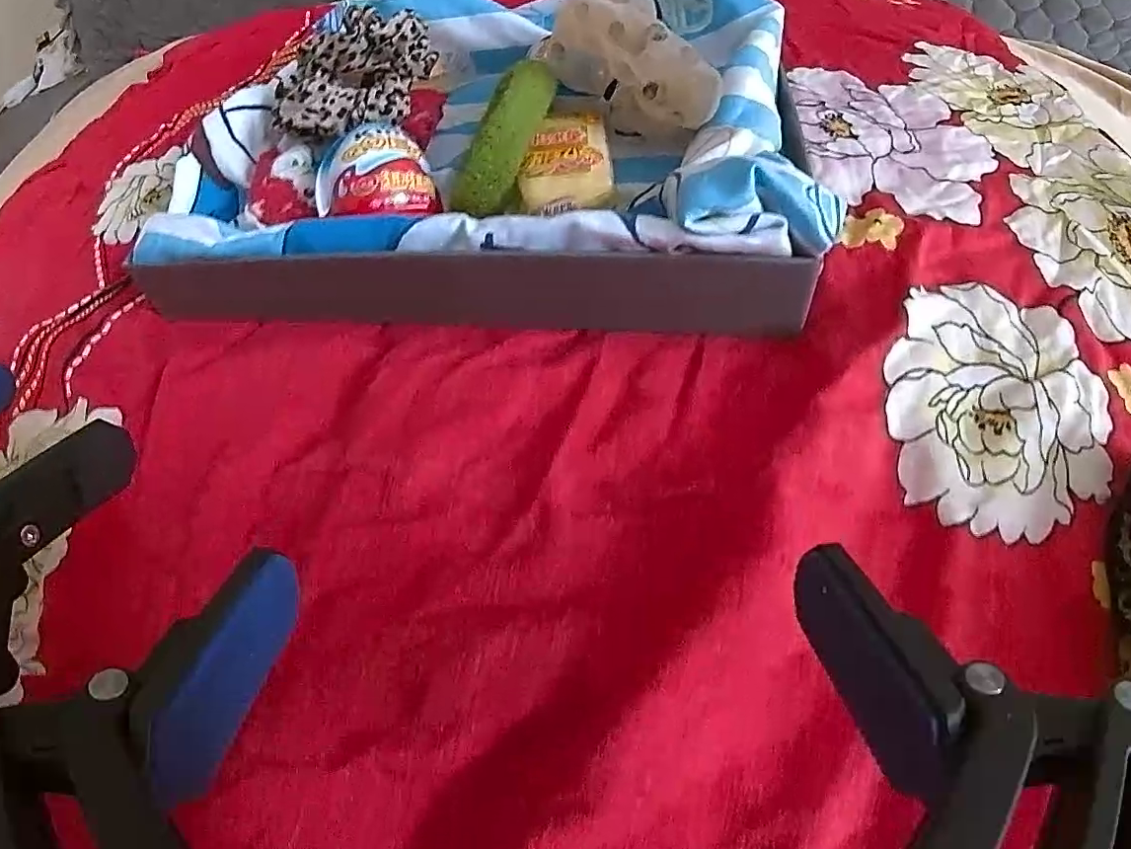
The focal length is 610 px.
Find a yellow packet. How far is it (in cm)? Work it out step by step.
Position in the image: (568, 167)
Edge pixels: (522, 165), (611, 161)
Size in the image = √((611 − 522)² + (165 − 161)²) = 89 px
True size ≈ 3.6 cm
Distance = focal length × true size ÷ size in the image = 610 × 3.6 ÷ 89 = 24.7 cm
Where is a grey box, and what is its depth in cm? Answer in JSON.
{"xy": [478, 295], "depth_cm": 21.4}
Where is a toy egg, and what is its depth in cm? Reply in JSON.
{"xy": [379, 175], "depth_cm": 22.1}
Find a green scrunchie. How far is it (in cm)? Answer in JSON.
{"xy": [501, 142], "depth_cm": 22.6}
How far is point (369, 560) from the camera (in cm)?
17.3
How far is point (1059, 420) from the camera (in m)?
0.16
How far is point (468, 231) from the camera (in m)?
0.20
